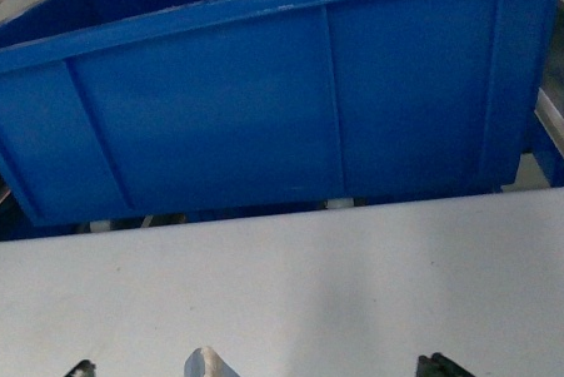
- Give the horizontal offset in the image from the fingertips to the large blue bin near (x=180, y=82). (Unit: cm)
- 3.3 cm left
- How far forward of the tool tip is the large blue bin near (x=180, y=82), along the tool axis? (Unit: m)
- 0.307 m
